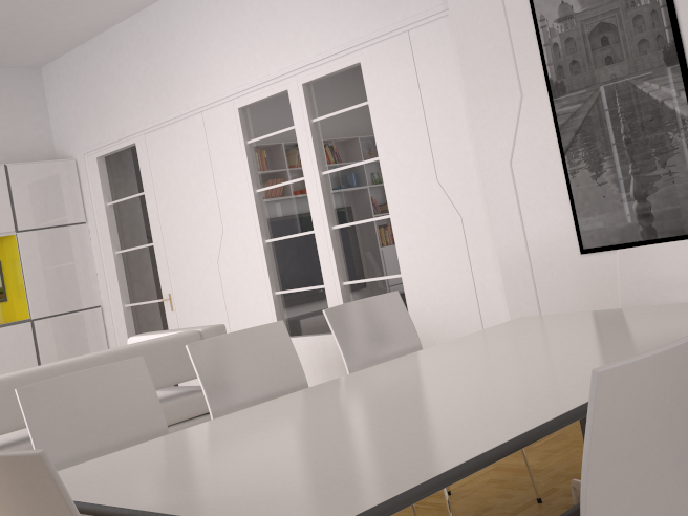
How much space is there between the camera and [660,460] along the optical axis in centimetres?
162

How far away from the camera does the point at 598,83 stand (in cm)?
492

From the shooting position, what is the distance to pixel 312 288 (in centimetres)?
702

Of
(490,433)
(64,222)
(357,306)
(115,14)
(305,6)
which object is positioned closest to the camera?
(490,433)

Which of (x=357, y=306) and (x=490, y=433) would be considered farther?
(x=357, y=306)

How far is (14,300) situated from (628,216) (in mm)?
6016

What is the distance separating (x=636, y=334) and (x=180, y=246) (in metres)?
5.52

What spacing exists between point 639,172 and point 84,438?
3.16 metres

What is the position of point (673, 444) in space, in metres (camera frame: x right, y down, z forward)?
(0.57, 0.32, 1.65)

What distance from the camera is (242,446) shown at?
95.1 inches

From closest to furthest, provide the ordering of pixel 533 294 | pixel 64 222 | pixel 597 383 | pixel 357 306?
1. pixel 597 383
2. pixel 357 306
3. pixel 533 294
4. pixel 64 222

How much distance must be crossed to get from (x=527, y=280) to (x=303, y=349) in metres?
2.24

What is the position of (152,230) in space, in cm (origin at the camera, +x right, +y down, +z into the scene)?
(-172, -25, 829)

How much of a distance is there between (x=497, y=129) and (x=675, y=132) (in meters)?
1.07

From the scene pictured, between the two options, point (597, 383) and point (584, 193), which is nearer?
point (597, 383)

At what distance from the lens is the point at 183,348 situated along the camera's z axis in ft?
16.9

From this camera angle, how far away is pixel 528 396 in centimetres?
238

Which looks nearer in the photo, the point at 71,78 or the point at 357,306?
the point at 357,306

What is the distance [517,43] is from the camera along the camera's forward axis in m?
5.24

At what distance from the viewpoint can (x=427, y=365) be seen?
3211 millimetres

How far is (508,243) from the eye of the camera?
5.49 m

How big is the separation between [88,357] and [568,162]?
9.06ft

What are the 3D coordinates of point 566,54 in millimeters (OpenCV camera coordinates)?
(1208, -1107, 5025)
